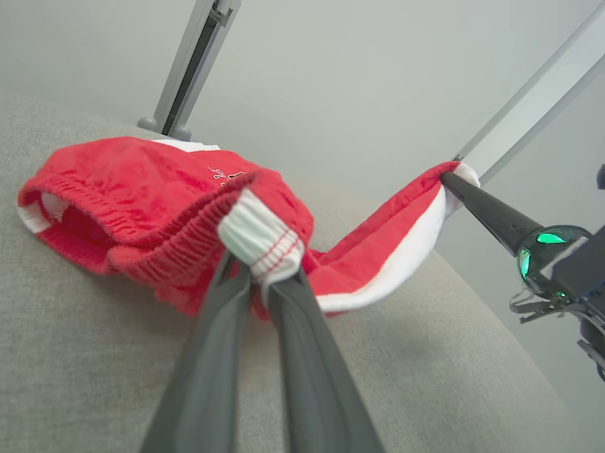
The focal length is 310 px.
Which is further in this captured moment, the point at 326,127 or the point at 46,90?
the point at 326,127

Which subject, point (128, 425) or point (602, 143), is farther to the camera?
point (602, 143)

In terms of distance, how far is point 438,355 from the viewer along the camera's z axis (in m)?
0.332

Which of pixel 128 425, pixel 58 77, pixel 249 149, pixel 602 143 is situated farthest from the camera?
pixel 602 143

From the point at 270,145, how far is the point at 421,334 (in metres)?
0.627

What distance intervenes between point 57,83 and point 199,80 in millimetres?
269

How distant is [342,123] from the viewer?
878mm

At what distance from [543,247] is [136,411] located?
0.883 ft

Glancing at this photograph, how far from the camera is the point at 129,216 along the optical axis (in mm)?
154

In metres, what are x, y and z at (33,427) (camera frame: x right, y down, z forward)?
(-0.109, 0.083, 0.111)

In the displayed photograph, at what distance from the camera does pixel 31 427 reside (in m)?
0.111

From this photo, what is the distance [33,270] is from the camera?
0.493 ft

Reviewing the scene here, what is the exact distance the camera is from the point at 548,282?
0.721 feet

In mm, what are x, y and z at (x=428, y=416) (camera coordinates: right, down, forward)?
(102, 155, 262)

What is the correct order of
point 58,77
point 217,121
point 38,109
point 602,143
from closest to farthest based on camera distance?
point 38,109
point 58,77
point 217,121
point 602,143

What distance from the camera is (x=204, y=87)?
2.125ft

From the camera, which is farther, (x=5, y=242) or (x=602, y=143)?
(x=602, y=143)

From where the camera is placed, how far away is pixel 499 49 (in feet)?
3.029

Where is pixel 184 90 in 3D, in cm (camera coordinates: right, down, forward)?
(-25.4, -29.7, 63.6)

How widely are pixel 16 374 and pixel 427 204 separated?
26.3 centimetres

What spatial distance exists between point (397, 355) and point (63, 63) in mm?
680

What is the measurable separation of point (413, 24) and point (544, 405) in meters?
0.791

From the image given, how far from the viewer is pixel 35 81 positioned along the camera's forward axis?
482 mm
